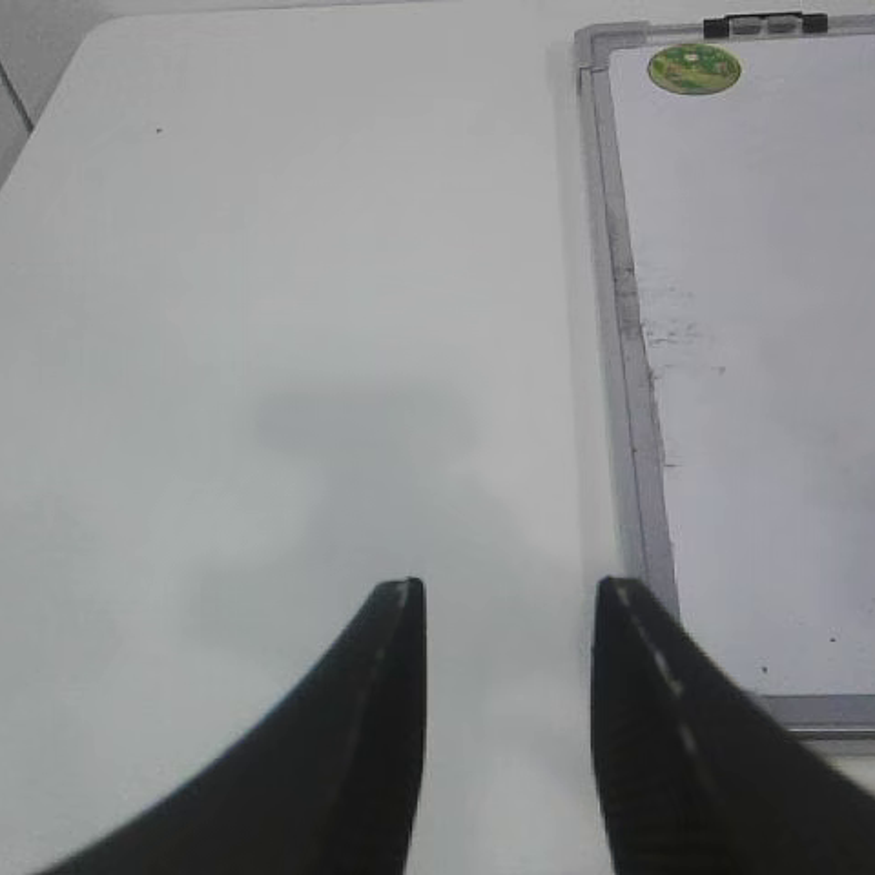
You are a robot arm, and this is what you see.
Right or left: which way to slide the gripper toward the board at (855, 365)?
Right.
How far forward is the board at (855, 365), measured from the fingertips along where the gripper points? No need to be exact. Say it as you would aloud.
Twenty-nine centimetres.
